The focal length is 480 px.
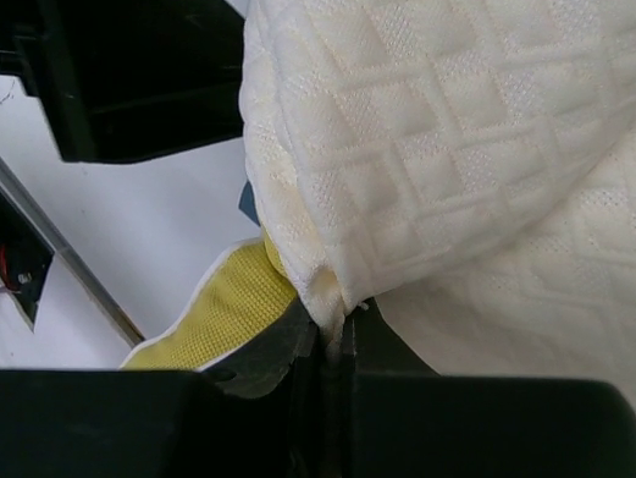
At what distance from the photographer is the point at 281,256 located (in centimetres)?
11.8

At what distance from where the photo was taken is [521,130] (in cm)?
10.5

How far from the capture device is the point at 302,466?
0.217 feet

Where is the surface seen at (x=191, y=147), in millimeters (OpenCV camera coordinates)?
(-43, -31, 165)

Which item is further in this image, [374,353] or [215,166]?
[215,166]

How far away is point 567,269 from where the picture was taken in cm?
12.6

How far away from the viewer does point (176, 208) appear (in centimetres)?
37.0

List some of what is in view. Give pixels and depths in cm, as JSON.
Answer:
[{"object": "pillow", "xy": [505, 116], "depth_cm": 10.3}]

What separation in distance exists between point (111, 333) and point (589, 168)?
447 mm

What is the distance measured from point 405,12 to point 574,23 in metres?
0.036

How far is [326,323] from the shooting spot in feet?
0.336

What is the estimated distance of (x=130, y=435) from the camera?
0.032 m

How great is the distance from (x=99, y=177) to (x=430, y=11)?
0.376 metres

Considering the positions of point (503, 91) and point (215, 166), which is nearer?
point (503, 91)

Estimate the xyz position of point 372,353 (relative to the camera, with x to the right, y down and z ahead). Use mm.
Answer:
(10, 20, 84)

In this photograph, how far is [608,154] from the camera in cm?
11.6

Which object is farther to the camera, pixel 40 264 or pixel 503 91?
pixel 40 264

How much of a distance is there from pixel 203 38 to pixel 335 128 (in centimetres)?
6.3
